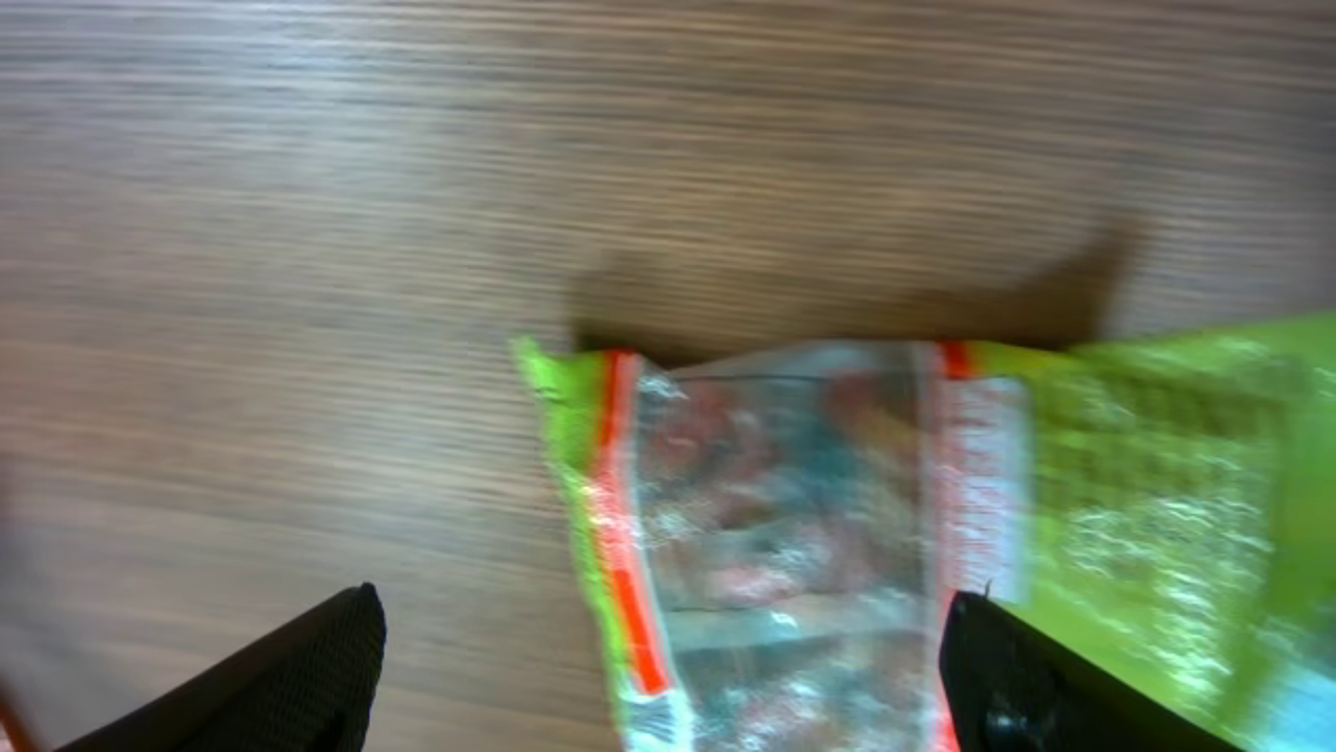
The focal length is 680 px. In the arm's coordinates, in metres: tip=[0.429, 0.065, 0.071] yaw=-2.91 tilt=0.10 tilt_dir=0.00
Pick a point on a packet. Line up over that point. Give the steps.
Packet: at (815, 483)
Going straight down, the gripper lands at: (686, 452)
Gap right in the picture ≈ 0.026 m
Gap up in the picture ≈ -0.006 m
Picture right, in the arm's axes = (cos(yaw), sin(yaw)) = (cos(-2.91), sin(-2.91)) = (-0.973, -0.230)
Picture up, in the arm's axes = (-sin(yaw), cos(yaw)) = (0.230, -0.973)
Move = gap right × picture right + gap up × picture up = 0.026 × (-0.973, -0.230) + (-0.006) × (0.230, -0.973) = (-0.027, 0.000) m
Goal = tip + move = (0.429, 0.065) + (-0.027, 0.000) = (0.402, 0.065) m
Distance to move = √((-0.027)² + 0.000²) = 0.027 m
Lined up already (within 0.02 m)? 0.027 ≥ 0.02, so no
